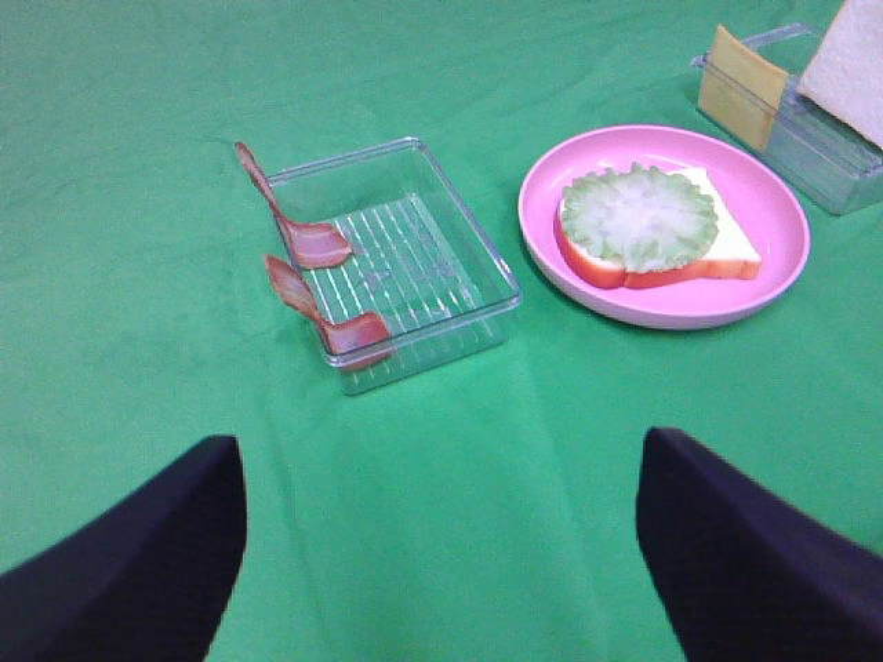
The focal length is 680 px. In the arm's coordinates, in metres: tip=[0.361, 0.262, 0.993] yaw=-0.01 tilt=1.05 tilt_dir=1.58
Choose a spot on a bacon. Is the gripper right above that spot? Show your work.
Bacon: pixel (318, 244)
Spot straight below the gripper: below the image
Gap right in the image ≈ -0.096 m
Gap up in the image ≈ 0.320 m
Image right, in the arm's axes = (cos(yaw), sin(yaw)) = (cos(-0.01), sin(-0.01)) = (1.000, -0.010)
Image up, in the arm's axes = (-sin(yaw), cos(yaw)) = (0.010, 1.000)
Move = gap right × image right + gap up × image up = -0.096 × (1.000, -0.010) + 0.320 × (0.010, 1.000) = (-0.093, 0.321) m
Goal = tip + move = (0.361, 0.262) + (-0.093, 0.321) = (0.268, 0.583) m
Distance to move = √((-0.093)² + 0.321²) = 0.334 m
Lined up (within 0.02 m)? 0.334 ≥ 0.02, so no
